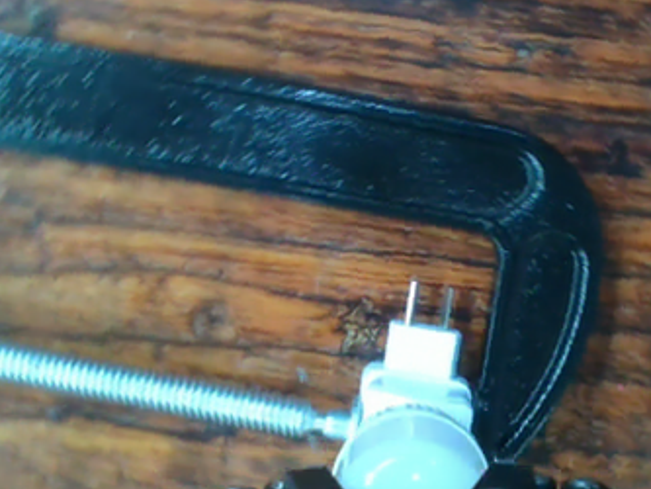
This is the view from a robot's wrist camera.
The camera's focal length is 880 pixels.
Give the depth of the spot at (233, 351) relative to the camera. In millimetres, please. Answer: 356 mm
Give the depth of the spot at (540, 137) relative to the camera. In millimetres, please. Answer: 343 mm
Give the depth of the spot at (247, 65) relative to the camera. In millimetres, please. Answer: 348 mm
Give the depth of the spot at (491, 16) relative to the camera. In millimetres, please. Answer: 342 mm
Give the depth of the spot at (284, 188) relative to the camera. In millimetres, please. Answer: 344 mm
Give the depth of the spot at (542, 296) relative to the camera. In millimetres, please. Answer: 336 mm
